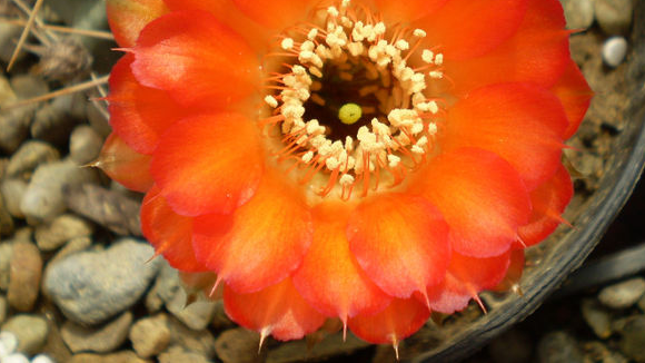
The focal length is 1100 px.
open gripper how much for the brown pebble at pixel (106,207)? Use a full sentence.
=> A grasp on the brown pebble at pixel (106,207) requires a jaw opening of about 6 mm.
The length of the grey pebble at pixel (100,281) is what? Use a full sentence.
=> End to end, the grey pebble at pixel (100,281) spans about 18 mm.
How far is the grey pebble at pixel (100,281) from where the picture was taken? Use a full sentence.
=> The grey pebble at pixel (100,281) appears at a camera distance of 171 mm.
